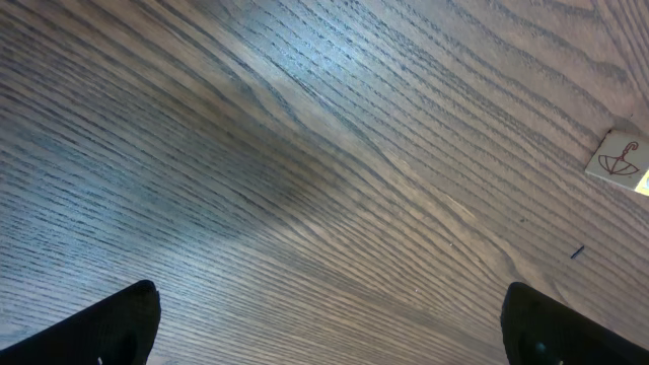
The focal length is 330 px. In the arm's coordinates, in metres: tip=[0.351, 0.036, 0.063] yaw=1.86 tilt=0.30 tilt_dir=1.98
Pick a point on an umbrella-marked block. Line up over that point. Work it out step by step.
Umbrella-marked block: pixel (619, 163)
Going straight down, the gripper lands at: (279, 192)
Gap right in the picture ≈ 0.205 m
Gap up in the picture ≈ 0.001 m
Picture right, in the arm's axes = (cos(yaw), sin(yaw)) = (cos(1.86), sin(1.86)) = (-0.285, 0.958)
Picture up, in the arm's axes = (-sin(yaw), cos(yaw)) = (-0.958, -0.285)
Move = gap right × picture right + gap up × picture up = 0.205 × (-0.285, 0.958) + 0.001 × (-0.958, -0.285) = (-0.059, 0.196) m
New position = tip + move = (0.351, 0.036) + (-0.059, 0.196) = (0.292, 0.232) m
Length of the move = √((-0.059)² + 0.196²) = 0.205 m
Lined up already (within 0.02 m)? 0.205 ≥ 0.02, so no
